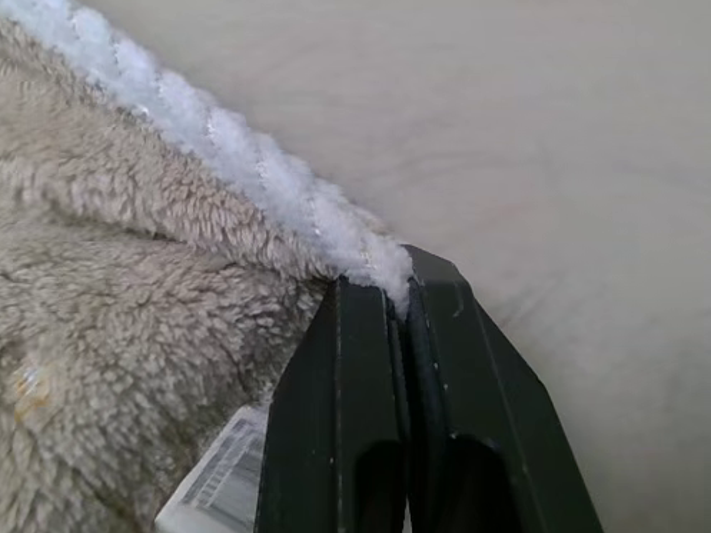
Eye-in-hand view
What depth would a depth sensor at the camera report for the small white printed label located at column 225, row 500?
The estimated depth of the small white printed label located at column 225, row 500 from the camera is 0.079 m.

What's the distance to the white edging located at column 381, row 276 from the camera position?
From the viewpoint of this photo, the white edging located at column 381, row 276 is 0.081 m away.

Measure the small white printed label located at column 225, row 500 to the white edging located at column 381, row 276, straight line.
Between the small white printed label located at column 225, row 500 and the white edging located at column 381, row 276, the distance is 0.038 m.

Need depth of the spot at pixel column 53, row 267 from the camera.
The spot at pixel column 53, row 267 appears at a camera distance of 0.086 m.

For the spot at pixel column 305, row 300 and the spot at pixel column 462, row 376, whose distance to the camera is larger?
Of the spot at pixel column 305, row 300 and the spot at pixel column 462, row 376, the more remote from the camera is the spot at pixel column 305, row 300.

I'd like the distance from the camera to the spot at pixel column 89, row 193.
The camera is separated from the spot at pixel column 89, row 193 by 0.090 m.

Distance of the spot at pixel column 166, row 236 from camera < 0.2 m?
yes

